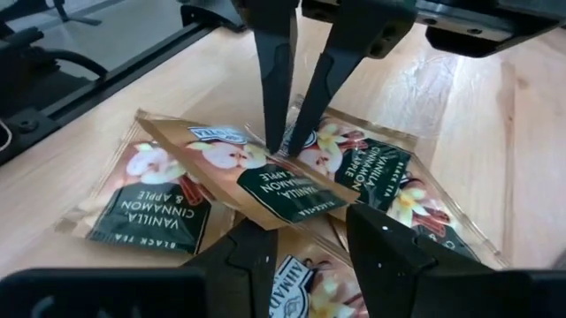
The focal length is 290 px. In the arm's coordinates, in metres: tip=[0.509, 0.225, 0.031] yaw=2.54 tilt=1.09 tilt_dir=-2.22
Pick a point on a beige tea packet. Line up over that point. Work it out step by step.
Beige tea packet: at (315, 291)
Going straight down, the gripper lands at: (311, 208)
Gap right in the image ≈ 0.004 m
Gap up in the image ≈ -0.024 m
Image right, in the arm's axes = (cos(yaw), sin(yaw)) = (cos(2.54), sin(2.54)) = (-0.824, 0.566)
Image up, in the arm's axes = (-sin(yaw), cos(yaw)) = (-0.566, -0.824)
Move = gap right × image right + gap up × image up = 0.004 × (-0.824, 0.566) + (-0.024) × (-0.566, -0.824) = (0.010, 0.022) m
Target = tip + move = (0.509, 0.225) + (0.010, 0.022) = (0.519, 0.247) m
Length of the move = √(0.010² + 0.022²) = 0.024 m
Lined up before the move (within 0.02 m)? 0.024 ≥ 0.02, so no
